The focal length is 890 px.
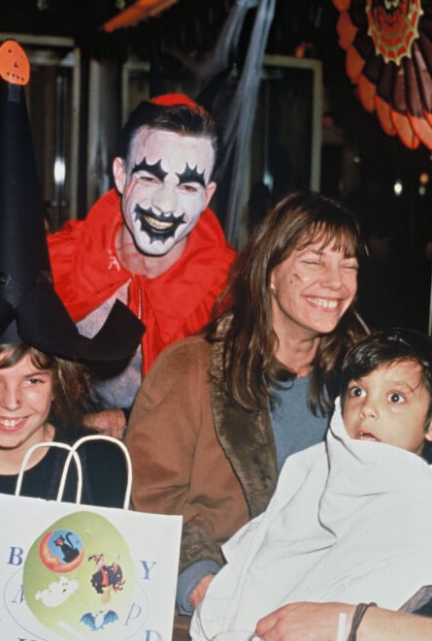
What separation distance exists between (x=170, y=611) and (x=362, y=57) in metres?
1.11

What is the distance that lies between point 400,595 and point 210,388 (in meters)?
0.53

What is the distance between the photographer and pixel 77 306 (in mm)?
1798

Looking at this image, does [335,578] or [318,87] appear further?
[318,87]

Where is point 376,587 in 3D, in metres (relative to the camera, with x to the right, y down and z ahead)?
(0.27, 0.45, 1.48)

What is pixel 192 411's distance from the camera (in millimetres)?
1728

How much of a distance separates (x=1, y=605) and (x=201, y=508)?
0.42 m

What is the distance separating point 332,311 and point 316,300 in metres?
0.04

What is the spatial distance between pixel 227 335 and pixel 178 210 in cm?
28

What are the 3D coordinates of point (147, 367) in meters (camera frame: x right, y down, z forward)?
(-0.14, 0.10, 1.82)

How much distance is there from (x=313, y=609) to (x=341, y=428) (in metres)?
0.32

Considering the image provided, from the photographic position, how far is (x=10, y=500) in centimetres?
151

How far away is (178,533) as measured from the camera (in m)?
1.50

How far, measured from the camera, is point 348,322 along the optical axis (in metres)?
1.71

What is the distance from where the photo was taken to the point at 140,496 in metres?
1.74

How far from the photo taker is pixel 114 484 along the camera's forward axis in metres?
1.76

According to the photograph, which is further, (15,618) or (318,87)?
(318,87)

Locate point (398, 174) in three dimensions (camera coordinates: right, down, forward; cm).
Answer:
(35, -28, 174)

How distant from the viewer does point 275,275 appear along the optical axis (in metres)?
1.72

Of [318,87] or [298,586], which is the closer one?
[298,586]

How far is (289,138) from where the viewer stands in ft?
6.05
